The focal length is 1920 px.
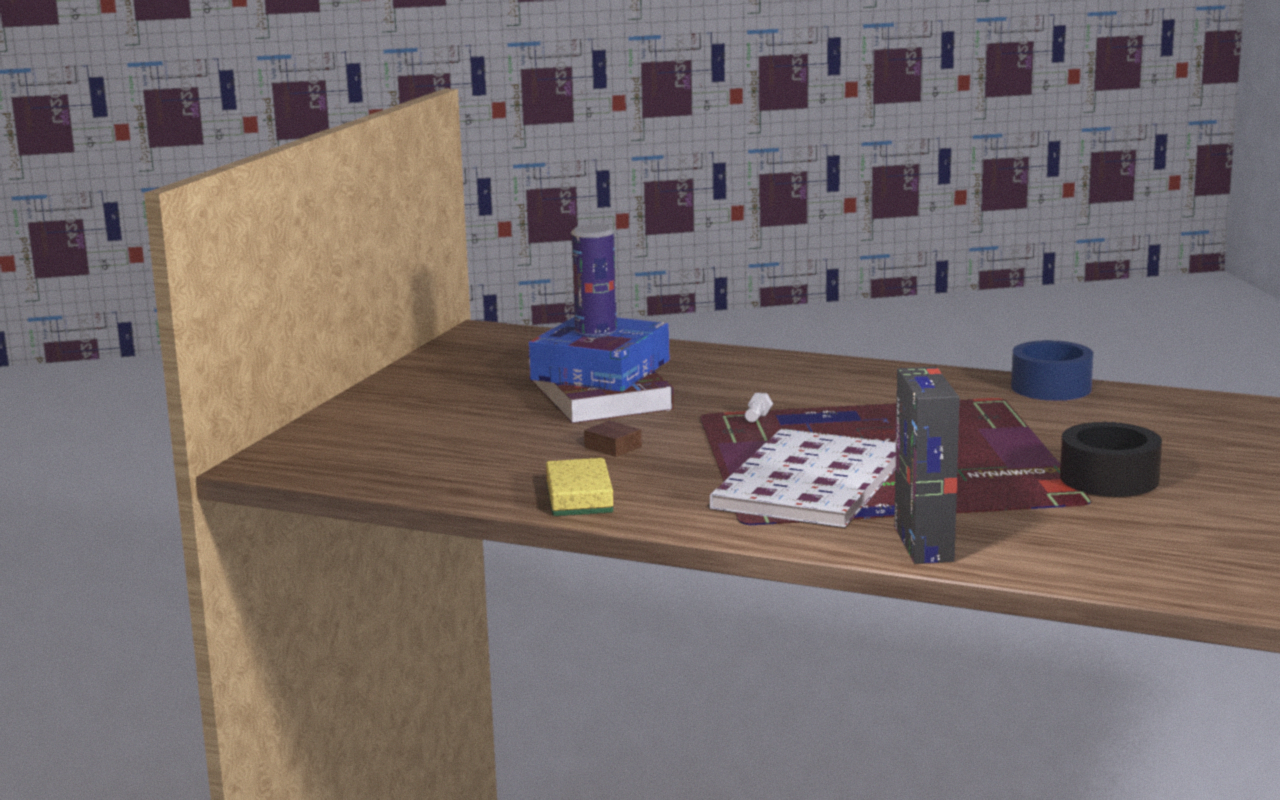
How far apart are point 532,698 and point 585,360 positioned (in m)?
1.260

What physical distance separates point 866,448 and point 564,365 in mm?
416

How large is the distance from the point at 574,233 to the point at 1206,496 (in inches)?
32.08

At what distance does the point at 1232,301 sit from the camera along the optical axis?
5.788 meters

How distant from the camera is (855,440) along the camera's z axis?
220.0 cm

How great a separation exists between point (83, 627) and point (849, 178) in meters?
2.863

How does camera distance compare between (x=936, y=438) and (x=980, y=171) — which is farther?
(x=980, y=171)

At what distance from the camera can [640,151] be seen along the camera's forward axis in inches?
221.78

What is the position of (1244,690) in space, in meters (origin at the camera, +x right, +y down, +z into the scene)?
(1.081, 0.519, 3.427)

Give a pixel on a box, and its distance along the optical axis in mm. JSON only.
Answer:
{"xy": [600, 355], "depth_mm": 2348}

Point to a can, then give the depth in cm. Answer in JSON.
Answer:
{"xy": [594, 280], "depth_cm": 236.9}

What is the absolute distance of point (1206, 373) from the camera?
16.861 ft

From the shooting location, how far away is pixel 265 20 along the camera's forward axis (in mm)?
5313

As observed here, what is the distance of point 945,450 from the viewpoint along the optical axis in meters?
1.873

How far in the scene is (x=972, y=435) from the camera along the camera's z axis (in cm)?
225.4

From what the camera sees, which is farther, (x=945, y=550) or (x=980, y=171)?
(x=980, y=171)

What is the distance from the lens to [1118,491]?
2.058 meters

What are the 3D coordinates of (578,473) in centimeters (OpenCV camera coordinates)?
(-6.7, 8.0, 209.9)

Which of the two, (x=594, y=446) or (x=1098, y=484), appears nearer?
(x=1098, y=484)
